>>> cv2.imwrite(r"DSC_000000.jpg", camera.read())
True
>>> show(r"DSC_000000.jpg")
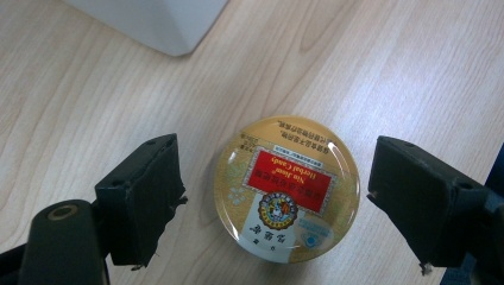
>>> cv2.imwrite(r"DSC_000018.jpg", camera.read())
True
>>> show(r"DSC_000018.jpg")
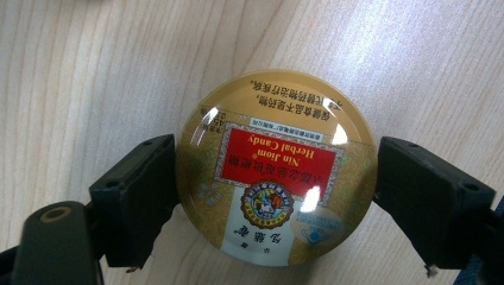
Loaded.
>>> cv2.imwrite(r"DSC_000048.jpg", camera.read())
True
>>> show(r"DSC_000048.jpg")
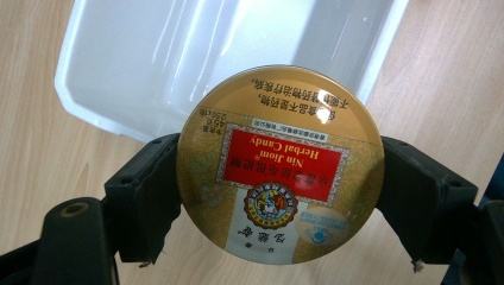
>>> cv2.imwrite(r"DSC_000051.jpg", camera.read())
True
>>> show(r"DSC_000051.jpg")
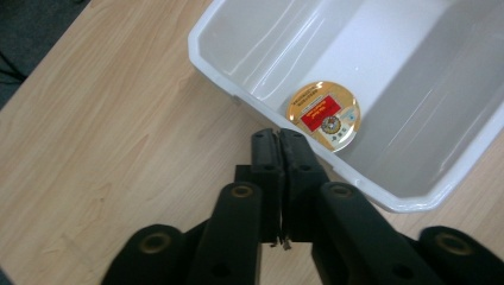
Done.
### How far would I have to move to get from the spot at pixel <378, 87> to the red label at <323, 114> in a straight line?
7.6 centimeters

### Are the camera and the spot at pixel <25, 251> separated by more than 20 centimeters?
Yes

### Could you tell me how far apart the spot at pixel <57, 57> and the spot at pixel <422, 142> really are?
45.3 centimeters

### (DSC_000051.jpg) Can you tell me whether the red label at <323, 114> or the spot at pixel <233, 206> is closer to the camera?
The spot at pixel <233, 206>

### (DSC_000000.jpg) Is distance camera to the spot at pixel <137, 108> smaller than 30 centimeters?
Yes

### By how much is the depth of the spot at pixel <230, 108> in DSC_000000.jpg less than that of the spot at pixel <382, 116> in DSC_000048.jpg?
10.3 centimeters

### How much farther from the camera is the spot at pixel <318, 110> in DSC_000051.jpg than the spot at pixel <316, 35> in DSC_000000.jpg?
9.0 centimeters

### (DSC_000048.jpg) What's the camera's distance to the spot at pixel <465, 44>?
24.2 centimeters

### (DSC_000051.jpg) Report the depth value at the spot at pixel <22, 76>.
110.0 centimeters

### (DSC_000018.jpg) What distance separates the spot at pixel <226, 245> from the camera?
8.7 centimeters

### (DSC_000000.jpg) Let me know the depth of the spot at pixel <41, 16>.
16.4 centimeters

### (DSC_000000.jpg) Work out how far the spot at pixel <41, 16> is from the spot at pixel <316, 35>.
17.4 centimeters

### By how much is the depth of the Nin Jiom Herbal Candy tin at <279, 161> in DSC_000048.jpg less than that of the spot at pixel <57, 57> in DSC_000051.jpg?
25.9 centimeters

